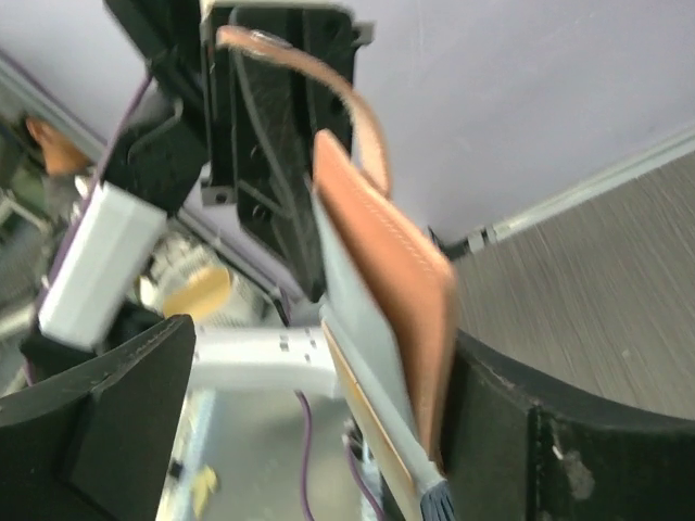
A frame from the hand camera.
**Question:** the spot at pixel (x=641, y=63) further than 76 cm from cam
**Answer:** No

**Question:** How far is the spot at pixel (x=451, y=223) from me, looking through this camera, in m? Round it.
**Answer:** 0.76

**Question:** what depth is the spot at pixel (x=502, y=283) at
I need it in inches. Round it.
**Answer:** 24

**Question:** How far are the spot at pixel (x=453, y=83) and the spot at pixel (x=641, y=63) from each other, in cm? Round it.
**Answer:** 21

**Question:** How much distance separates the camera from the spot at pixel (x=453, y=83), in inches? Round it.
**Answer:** 24

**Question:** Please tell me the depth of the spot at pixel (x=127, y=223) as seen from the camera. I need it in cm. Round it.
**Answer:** 33

